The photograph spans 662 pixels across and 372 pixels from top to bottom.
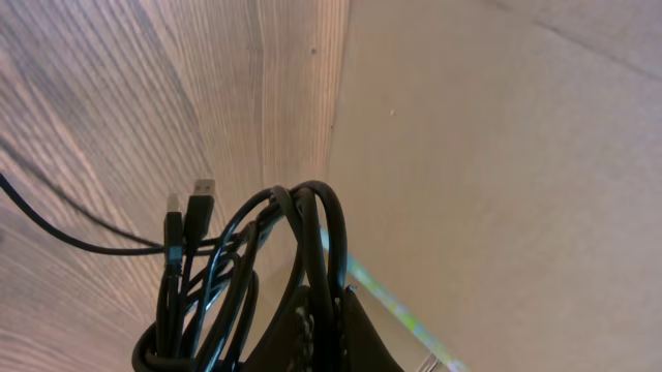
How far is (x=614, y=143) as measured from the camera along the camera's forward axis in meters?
0.335

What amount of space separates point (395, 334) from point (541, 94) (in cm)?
68.5

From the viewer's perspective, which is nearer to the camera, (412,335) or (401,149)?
(401,149)

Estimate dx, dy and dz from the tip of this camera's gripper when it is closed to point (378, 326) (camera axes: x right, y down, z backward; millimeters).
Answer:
(119, 324, -763)

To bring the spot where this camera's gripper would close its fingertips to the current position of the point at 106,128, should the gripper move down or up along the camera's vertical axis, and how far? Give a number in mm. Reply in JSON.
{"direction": "up", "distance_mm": 90}

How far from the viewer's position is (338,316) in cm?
7.8

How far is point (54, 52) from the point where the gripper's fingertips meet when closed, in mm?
302

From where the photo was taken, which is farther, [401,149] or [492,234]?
[401,149]

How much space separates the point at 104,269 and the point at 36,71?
0.276 meters

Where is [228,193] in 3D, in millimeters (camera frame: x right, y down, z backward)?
(-166, 12, -536)

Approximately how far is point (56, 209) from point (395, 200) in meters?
0.500

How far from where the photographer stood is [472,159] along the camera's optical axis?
46.5 cm

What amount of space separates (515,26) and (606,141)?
15.0cm

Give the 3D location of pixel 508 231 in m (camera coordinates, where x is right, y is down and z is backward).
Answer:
(0.256, 0.066, -0.485)

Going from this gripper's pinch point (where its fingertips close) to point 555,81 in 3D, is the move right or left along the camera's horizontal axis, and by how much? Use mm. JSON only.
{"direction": "right", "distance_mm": 233}

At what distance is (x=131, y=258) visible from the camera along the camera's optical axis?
1.517 ft

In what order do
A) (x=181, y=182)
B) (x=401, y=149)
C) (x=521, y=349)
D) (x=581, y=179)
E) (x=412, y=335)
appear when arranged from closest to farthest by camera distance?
(x=581, y=179) → (x=181, y=182) → (x=401, y=149) → (x=521, y=349) → (x=412, y=335)

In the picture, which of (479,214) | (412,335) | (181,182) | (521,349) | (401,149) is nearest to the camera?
(181,182)

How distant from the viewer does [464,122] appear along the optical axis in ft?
1.455

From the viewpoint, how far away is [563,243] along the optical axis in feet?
1.413

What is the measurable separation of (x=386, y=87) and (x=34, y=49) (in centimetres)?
40.2

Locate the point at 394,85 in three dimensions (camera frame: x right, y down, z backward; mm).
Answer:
(92, -149, -494)

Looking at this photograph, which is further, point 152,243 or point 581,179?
point 152,243

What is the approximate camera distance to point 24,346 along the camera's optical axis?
1.375 ft

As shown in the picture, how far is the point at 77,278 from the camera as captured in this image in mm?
413

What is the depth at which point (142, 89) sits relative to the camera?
12.85 inches

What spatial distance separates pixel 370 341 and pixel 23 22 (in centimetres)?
31.7
